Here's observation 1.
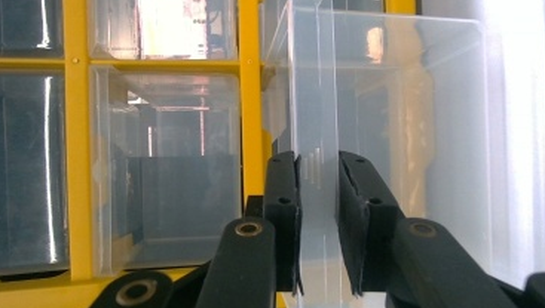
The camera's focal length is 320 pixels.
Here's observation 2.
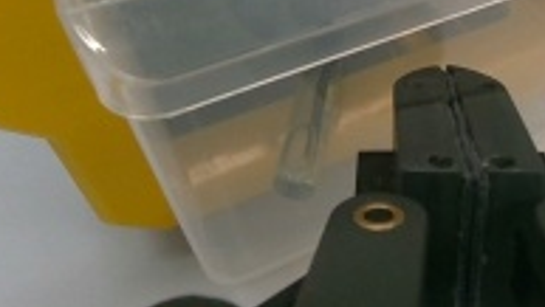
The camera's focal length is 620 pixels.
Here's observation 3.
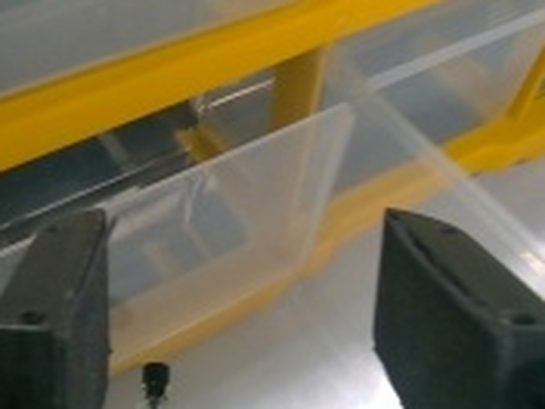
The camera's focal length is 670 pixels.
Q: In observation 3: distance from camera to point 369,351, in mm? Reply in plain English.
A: Looks like 245 mm.
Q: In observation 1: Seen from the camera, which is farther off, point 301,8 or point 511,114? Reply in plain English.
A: The farther one is point 511,114.
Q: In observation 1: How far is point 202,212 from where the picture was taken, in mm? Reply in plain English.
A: I'd estimate 199 mm.
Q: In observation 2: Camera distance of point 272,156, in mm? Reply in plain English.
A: It's about 103 mm away.
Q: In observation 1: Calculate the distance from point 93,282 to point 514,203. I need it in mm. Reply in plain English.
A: 216 mm
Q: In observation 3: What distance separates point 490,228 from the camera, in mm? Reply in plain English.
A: Close to 142 mm.
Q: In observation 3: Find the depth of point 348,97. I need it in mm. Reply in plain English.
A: Point 348,97 sits about 182 mm away.
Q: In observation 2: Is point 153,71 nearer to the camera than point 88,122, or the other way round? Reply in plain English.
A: That's point 153,71.
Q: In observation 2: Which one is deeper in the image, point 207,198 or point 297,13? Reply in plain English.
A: Point 207,198, by depth.
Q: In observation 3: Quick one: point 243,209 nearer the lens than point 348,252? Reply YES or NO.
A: YES
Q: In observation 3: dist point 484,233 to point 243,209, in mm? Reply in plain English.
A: Somewhere around 63 mm.
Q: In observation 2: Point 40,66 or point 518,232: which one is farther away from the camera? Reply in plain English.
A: Point 40,66 is deeper.
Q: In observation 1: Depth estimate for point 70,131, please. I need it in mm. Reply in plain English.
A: It's about 177 mm away.
